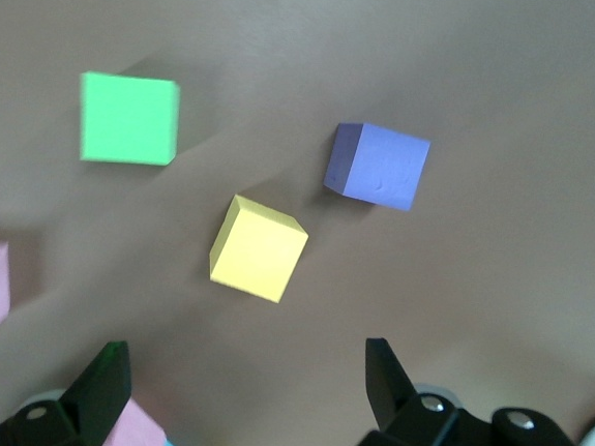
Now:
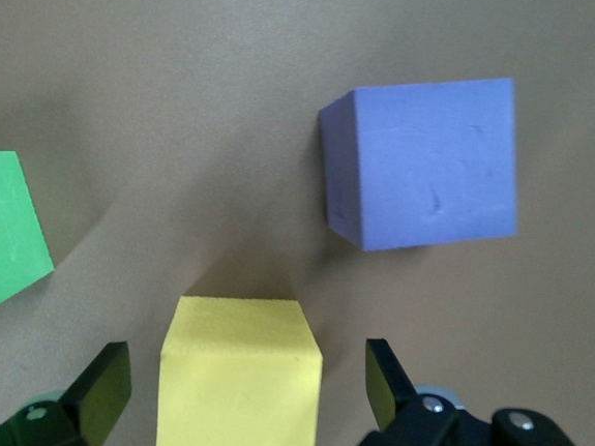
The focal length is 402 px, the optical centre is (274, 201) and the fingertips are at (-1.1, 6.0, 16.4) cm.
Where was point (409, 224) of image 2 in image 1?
[365, 190]
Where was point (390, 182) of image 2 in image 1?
[364, 169]
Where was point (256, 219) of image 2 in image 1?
[287, 169]
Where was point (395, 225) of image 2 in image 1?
[359, 188]
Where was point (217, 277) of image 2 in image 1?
[257, 191]
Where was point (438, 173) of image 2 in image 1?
[385, 172]
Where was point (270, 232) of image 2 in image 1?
[291, 177]
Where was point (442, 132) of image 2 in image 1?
[393, 155]
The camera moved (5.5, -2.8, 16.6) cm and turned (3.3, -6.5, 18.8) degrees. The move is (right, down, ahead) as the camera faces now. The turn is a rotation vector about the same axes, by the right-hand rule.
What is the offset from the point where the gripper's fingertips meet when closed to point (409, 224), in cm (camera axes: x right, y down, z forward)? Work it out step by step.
In image 1: (365, 190)
Lens distortion: small
With the camera's turn undone = (365, 190) rotated by (-3.3, 6.5, -18.8) degrees = (408, 176)
Disparity in y = 176 - 224 = -48 px
Pixels from centre = 176 - 201 = -25 px
Depth = (focal length * move down - pixels from centre * move ahead) / disparity = (402 * (-2.8) - (-25) * 16.6) / (-48) = (-1125.6 - (-415)) / (-48) = -710.6 / (-48) = 14.8 cm
Right of the camera = (x - centre x) * depth / focal length = (409 - 274) * 14.8 / 402 = 5.0 cm
Down from the camera = (y - centre y) * depth / focal length = (224 - 201) * 14.8 / 402 = 0.8 cm
Offset = (right, down, depth) - fingertips = (5.0, 0.8, 14.8) - (-1.1, 6.0, 16.4) = (6.1, -5.2, -1.6) cm
Between the fingers? no
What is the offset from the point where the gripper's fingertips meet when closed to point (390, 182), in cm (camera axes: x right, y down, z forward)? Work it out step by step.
In image 1: (364, 169)
Lens distortion: small
With the camera's turn undone = (364, 169) rotated by (-3.3, 6.5, -18.8) degrees = (400, 156)
Disparity in y = 156 - 182 = -26 px
Pixels from centre = 156 - 201 = -45 px
Depth = (focal length * move down - pixels from centre * move ahead) / disparity = (402 * (-2.8) - (-45) * 16.6) / (-26) = (-1125.6 - (-747)) / (-26) = -378.6 / (-26) = 14.6 cm
Right of the camera = (x - centre x) * depth / focal length = (390 - 274) * 14.6 / 402 = 4.2 cm
Down from the camera = (y - centre y) * depth / focal length = (182 - 201) * 14.6 / 402 = -0.7 cm
Offset = (right, down, depth) - fingertips = (4.2, -0.7, 14.6) - (-1.1, 6.0, 16.4) = (5.3, -6.7, -1.8) cm
Between the fingers? no
